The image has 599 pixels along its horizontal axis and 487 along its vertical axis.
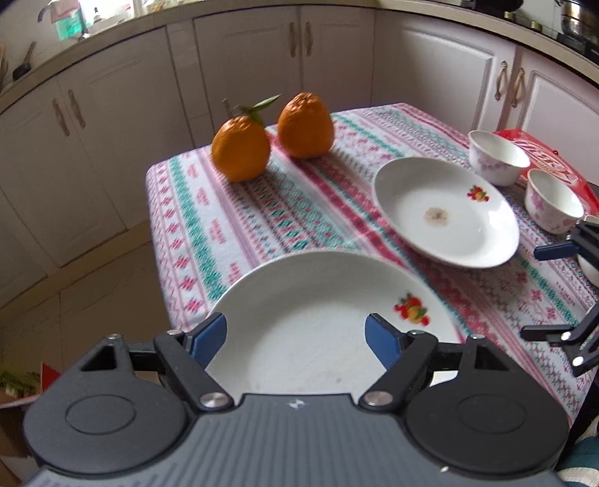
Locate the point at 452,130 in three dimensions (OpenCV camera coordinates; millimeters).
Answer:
(315, -245, 460)

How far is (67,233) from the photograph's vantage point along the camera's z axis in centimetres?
80.7

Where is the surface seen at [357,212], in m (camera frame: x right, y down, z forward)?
(0.069, -0.045, 0.307)

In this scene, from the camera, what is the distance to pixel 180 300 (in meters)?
0.241

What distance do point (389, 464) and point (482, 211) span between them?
0.346 meters

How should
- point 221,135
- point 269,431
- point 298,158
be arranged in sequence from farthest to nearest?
point 298,158, point 221,135, point 269,431

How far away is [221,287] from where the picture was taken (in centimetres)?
24.8

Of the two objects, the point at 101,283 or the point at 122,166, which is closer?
the point at 122,166

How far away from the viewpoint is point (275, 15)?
70.0 cm

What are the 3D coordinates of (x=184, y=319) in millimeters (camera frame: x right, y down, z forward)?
(-98, 60, 227)

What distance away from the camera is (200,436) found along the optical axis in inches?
1.82

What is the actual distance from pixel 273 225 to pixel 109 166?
824mm

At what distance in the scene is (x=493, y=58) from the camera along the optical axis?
0.544m

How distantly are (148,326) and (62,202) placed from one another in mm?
558

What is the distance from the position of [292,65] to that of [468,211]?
0.896m

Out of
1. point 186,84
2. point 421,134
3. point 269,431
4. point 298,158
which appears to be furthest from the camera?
point 186,84

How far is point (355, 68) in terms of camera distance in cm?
100.3

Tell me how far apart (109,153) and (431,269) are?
38.25 inches

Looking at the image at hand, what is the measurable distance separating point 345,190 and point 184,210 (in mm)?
199

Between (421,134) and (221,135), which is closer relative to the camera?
(221,135)

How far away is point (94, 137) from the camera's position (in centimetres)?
67.4

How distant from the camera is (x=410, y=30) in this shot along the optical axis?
0.753 meters

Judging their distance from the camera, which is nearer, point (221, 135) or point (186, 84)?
point (221, 135)
